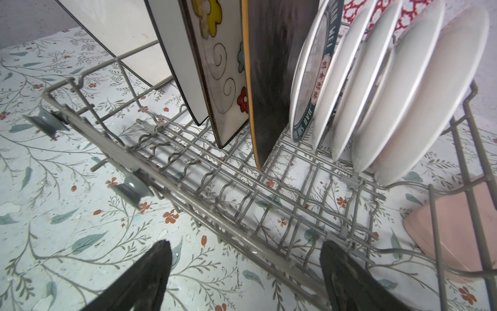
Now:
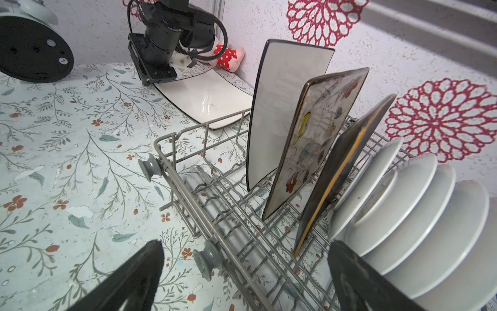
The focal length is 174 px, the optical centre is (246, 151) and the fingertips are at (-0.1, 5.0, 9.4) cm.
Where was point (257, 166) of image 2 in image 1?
[195, 94]
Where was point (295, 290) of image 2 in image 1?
[269, 200]
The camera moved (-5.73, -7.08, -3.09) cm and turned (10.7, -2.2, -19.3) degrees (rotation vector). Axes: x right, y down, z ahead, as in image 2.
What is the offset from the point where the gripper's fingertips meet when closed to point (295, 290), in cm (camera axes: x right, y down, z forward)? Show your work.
In image 1: (269, 200)
Lens distortion: small, but non-square pixels can throw off triangulation
Depth by eye ≈ 23.1 cm
Right of the camera ≈ 6.5 cm
Down from the camera ≈ 17.3 cm
From the fingertips = (right, down, depth) - fingertips = (6.5, 17.3, 23.1) - (-0.1, 5.0, 9.4) = (6.6, 12.3, 13.7) cm
Between the fingers? no
